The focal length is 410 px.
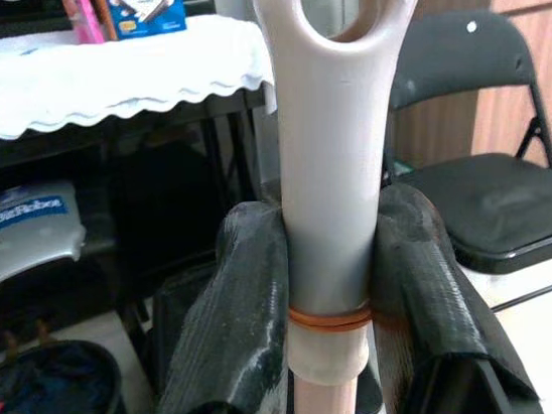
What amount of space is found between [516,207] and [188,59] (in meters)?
0.685

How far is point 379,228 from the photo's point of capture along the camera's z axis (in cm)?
8.7

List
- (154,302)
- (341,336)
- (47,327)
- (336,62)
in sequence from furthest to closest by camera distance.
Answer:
1. (47,327)
2. (154,302)
3. (341,336)
4. (336,62)

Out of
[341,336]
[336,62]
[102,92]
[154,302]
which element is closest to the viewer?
[336,62]

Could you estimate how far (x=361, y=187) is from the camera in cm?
7.7

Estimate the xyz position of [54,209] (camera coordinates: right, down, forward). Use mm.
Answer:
(-403, 3, 772)

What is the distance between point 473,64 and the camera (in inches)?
34.16

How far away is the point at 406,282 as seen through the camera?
0.067 meters

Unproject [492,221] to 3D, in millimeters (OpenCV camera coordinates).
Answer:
(414, 27, 768)

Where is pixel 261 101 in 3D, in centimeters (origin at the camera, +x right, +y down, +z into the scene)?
(-2.8, -20.7, 80.1)

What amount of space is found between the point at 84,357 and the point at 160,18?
64.5cm

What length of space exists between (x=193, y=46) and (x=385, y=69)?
723 millimetres

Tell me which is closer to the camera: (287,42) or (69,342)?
(287,42)

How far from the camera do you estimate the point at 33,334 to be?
3.756 ft

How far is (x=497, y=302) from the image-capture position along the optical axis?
109.0cm

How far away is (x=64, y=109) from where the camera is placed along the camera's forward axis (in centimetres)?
67.6

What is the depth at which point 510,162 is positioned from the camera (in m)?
0.931

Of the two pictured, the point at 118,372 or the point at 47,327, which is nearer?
the point at 118,372

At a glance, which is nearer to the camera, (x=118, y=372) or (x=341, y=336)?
(x=341, y=336)

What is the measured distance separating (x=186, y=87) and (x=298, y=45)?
0.711 m

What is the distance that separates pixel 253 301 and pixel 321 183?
1.02 inches

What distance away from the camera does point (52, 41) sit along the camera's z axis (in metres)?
0.762

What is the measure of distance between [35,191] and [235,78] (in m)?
0.433
